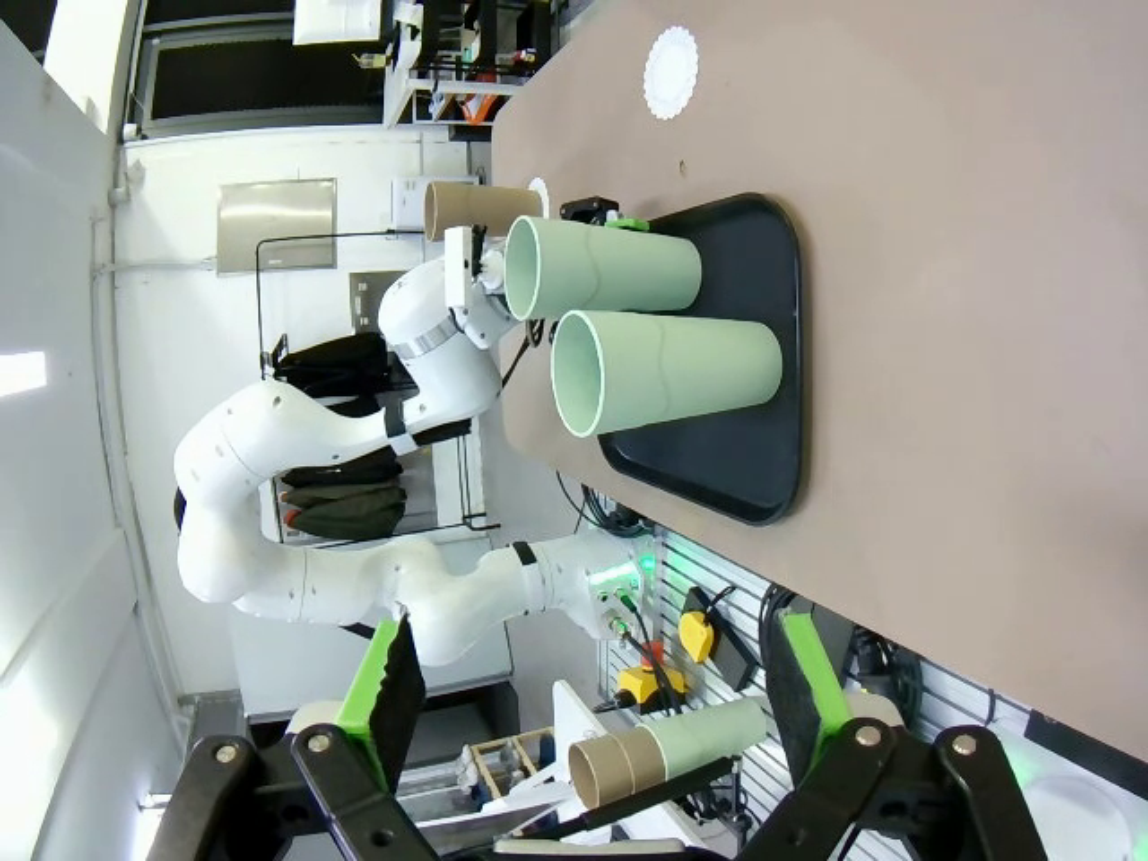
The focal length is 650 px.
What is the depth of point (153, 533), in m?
3.735
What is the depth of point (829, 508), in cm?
44.9
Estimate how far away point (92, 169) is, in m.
2.958
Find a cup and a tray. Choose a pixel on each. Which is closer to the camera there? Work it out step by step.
Cup: pixel (628, 372), depth ≈ 41.0 cm
Tray: pixel (727, 461), depth ≈ 56.0 cm
Compare the depths: 41.0 < 56.0
Answer: cup
